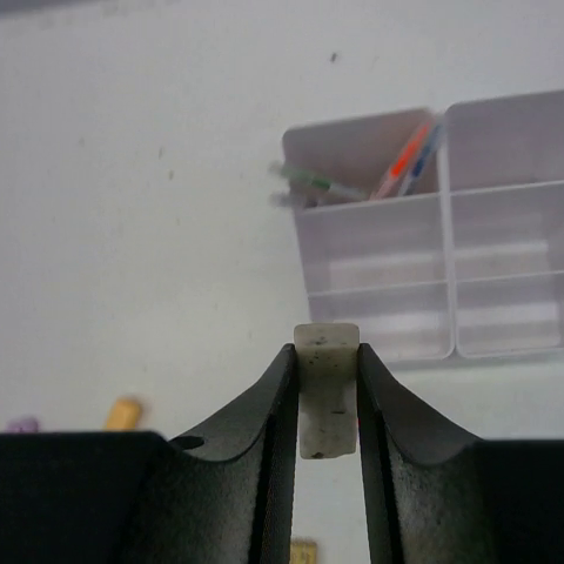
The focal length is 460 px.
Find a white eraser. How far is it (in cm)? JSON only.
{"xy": [327, 414], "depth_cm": 14.1}
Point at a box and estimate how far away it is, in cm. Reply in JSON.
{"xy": [523, 317], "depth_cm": 36.4}
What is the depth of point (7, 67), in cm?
49.2
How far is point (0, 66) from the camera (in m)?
0.493
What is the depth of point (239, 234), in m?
0.420
